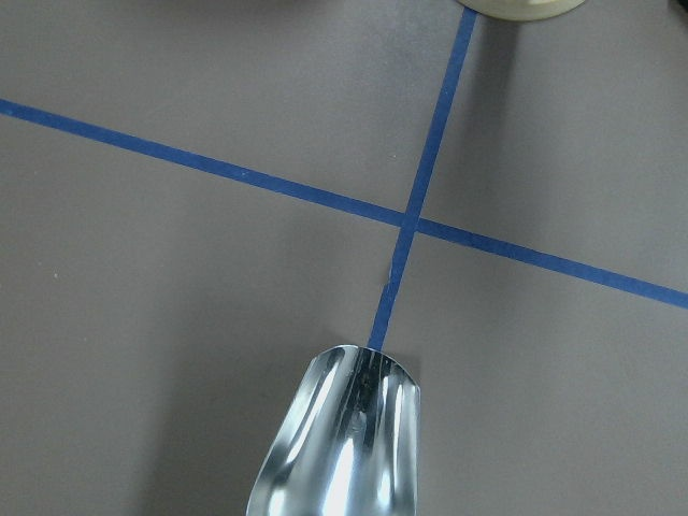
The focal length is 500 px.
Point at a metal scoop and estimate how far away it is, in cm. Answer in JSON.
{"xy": [342, 454], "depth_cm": 29.9}
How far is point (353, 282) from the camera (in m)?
0.334
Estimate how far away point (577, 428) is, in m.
0.326
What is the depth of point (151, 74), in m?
0.345
